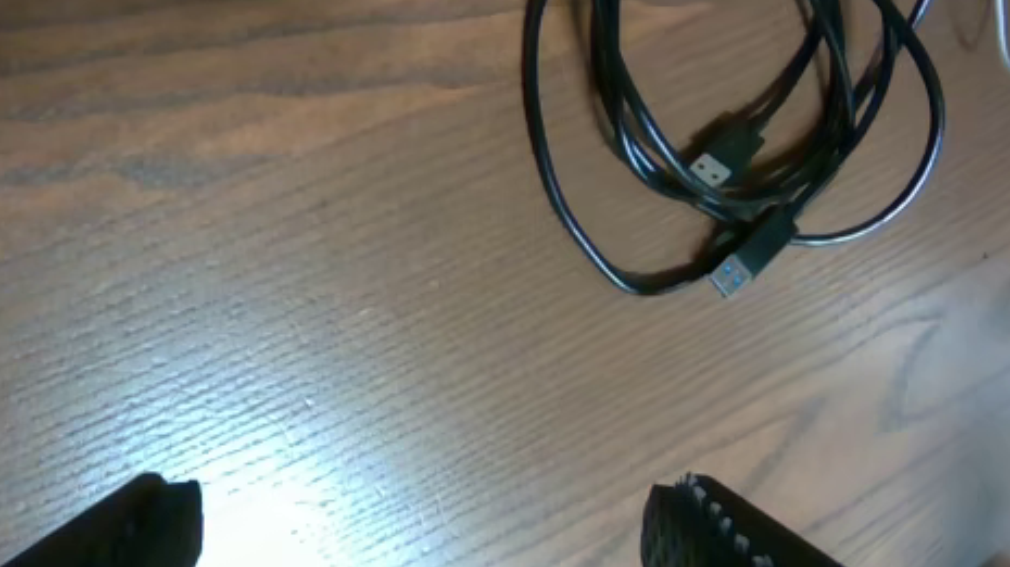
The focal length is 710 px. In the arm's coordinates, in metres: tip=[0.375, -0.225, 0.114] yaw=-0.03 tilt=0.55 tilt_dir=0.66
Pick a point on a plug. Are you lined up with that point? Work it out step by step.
Plug: at (741, 266)
Where the gripper would land: (243, 339)
Gap right in the image ~ 0.184 m
Gap up in the image ~ 0.017 m
Image right, in the arm's axes = (cos(yaw), sin(yaw)) = (cos(-0.03), sin(-0.03)) = (1.000, -0.030)
Image up, in the arm's axes = (-sin(yaw), cos(yaw)) = (0.030, 1.000)
Move = gap right * image right + gap up * image up = 0.184 * (1.000, -0.030) + 0.017 * (0.030, 1.000) = (0.185, 0.011) m
Goal = tip + move = (0.375, -0.225) + (0.185, 0.011) = (0.560, -0.214) m
Length of the move = sqrt(0.185**2 + 0.011**2) = 0.185 m
Lined up (within 0.02 m)? 0.185 >= 0.02, so no
